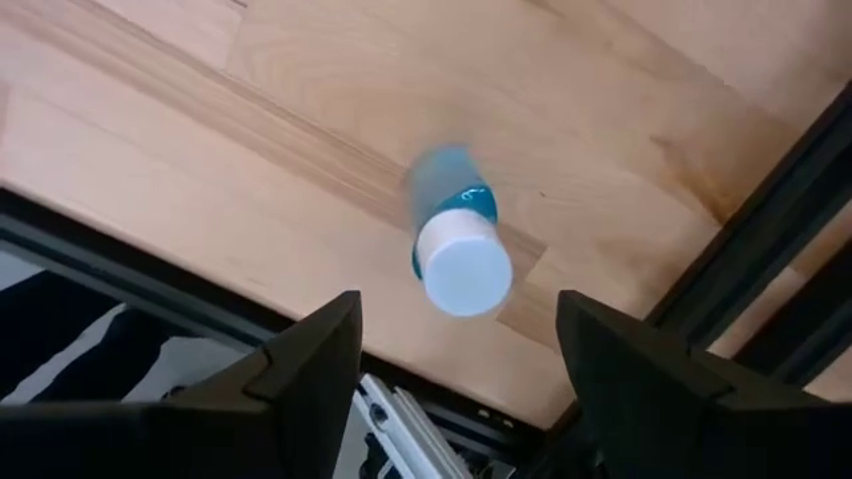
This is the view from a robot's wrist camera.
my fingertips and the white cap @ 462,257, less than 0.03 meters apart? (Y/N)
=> Y
